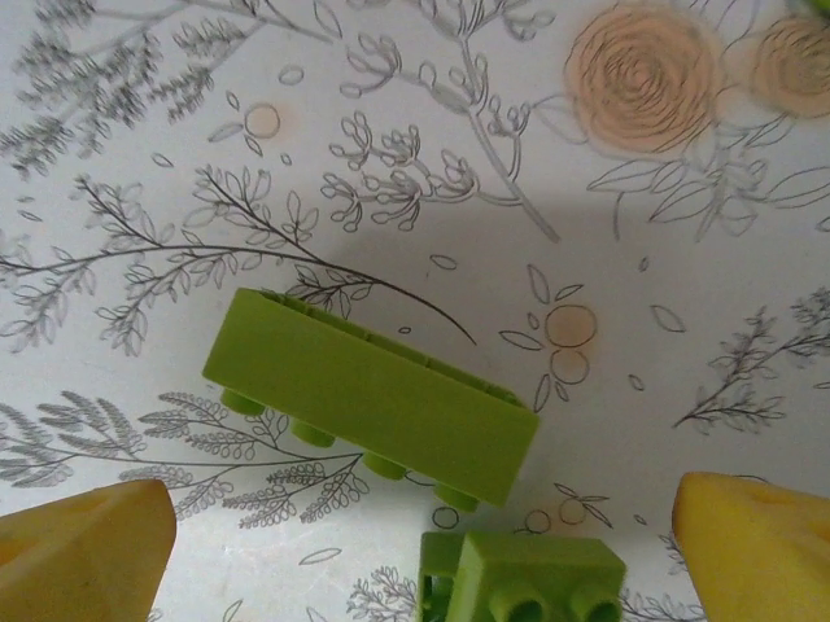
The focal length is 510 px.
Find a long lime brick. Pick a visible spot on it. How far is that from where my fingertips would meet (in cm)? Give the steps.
Where the fingertips would meet: pixel (425, 503), depth ≈ 9.3 cm
Long lime brick: pixel (370, 395), depth ≈ 9.6 cm
Ahead = object depth − fingertip depth = 9.6 − 9.3 = 0.3 cm
Right of the fingertips ≈ -1.0 cm
Down from the fingertips ≈ -1.9 cm
Distance = √(ahead² + right² + down²) = √(0.3² + (-1.0)² + (-1.9)²) = 2.2 cm
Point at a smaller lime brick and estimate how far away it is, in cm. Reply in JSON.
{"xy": [525, 575], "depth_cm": 9.3}
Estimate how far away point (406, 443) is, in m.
0.096
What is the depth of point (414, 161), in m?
0.128
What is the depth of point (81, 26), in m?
0.130
